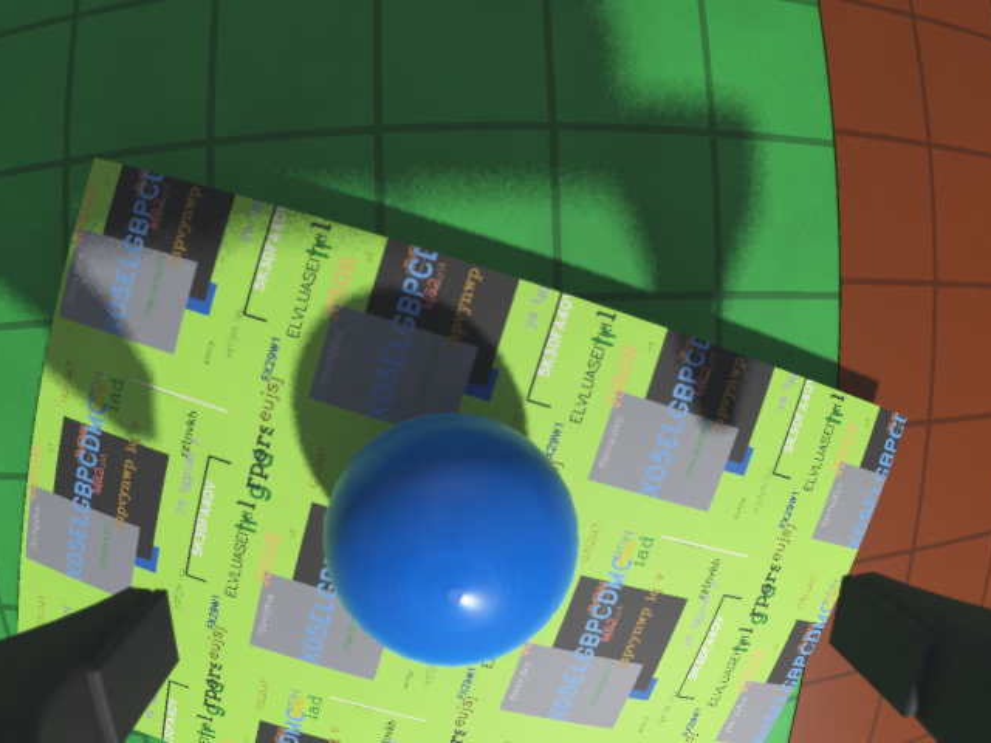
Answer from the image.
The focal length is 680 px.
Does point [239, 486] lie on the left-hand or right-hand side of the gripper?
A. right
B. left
B
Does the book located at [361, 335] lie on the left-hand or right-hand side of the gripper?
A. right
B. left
B
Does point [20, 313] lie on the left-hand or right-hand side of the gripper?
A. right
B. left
B
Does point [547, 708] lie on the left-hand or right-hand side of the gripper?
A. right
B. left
A
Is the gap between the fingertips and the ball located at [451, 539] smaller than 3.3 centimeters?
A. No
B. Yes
B
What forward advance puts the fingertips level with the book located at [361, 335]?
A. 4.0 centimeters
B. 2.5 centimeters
A
